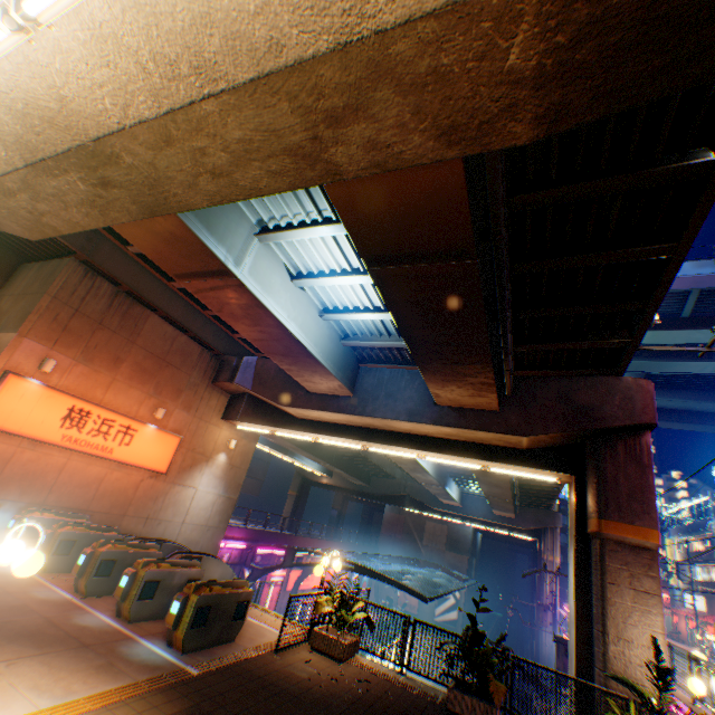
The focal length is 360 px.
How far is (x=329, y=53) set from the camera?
2621mm

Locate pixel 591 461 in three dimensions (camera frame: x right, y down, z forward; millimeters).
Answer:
(7069, 3155, 10797)

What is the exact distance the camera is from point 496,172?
17.0ft

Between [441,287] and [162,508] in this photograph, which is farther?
[162,508]

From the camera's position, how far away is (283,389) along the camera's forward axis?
1566cm

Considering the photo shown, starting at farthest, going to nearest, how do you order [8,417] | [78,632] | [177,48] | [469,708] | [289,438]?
[289,438] → [8,417] → [469,708] → [78,632] → [177,48]

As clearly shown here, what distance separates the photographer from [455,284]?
6816 mm

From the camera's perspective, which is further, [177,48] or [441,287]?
[441,287]

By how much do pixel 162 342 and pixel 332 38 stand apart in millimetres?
14972

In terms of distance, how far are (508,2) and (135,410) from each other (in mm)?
15908

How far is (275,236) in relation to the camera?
8.73m

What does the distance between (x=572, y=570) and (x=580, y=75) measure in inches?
485

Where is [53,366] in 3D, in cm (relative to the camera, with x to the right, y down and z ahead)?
(-961, 30, 1129)

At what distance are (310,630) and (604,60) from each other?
12396 millimetres

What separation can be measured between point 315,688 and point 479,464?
8.48 meters

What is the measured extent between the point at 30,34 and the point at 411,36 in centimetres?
320

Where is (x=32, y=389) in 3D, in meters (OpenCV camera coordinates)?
(-10.03, 0.98, 11.05)

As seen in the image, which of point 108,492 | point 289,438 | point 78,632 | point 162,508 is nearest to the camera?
point 78,632

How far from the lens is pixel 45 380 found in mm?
11477

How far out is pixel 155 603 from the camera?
861cm

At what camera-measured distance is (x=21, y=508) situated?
11.1 m

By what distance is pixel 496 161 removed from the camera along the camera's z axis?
5031mm

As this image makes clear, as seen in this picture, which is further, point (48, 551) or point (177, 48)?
point (48, 551)
